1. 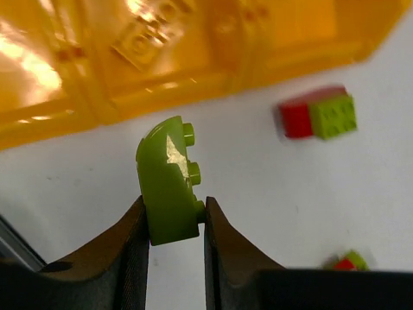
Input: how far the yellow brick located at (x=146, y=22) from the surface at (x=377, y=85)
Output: 24.1 centimeters.
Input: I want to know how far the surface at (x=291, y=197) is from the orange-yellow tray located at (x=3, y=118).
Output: 28.0 centimeters.
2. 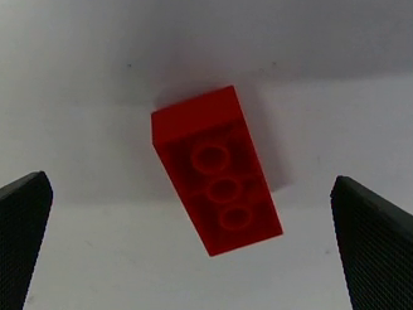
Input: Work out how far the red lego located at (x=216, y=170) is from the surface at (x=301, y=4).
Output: 6.3 centimeters.
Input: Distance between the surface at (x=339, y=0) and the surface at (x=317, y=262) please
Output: 13.7 centimeters.
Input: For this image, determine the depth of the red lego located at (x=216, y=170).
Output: 17.4 centimeters.
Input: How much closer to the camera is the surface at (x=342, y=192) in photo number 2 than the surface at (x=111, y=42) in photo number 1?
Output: 13.0 centimeters.
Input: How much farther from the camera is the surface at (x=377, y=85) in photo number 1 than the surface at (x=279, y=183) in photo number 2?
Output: 14.3 centimeters.
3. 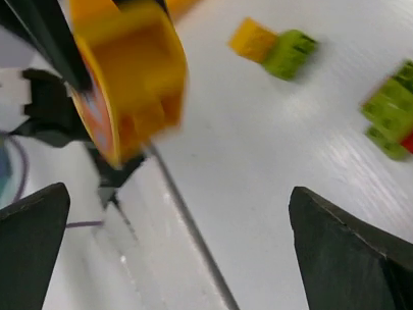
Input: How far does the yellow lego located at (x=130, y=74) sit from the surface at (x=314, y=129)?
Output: 27.4 centimeters.
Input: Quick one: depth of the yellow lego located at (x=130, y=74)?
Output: 13.1 centimeters.
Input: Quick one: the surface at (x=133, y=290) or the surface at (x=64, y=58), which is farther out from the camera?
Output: The surface at (x=133, y=290).
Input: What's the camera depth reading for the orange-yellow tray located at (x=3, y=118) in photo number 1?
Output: 25.2 centimeters.
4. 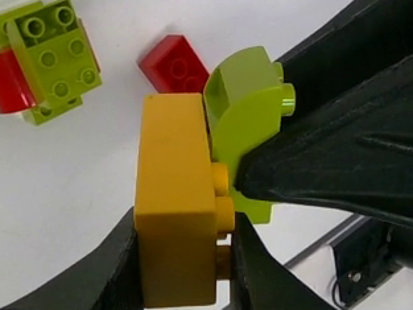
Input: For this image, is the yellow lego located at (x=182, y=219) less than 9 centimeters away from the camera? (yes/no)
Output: No.
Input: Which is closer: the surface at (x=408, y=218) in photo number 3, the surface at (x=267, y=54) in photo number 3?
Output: The surface at (x=408, y=218) in photo number 3.
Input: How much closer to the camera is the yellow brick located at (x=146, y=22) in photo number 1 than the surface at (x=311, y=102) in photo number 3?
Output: 11.1 centimeters.
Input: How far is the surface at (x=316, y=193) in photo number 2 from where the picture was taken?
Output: 21.8 centimeters.
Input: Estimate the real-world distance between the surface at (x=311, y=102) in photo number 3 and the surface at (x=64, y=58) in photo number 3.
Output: 29.4 centimeters.
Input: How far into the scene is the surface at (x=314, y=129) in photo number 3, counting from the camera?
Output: 37.5 centimeters.
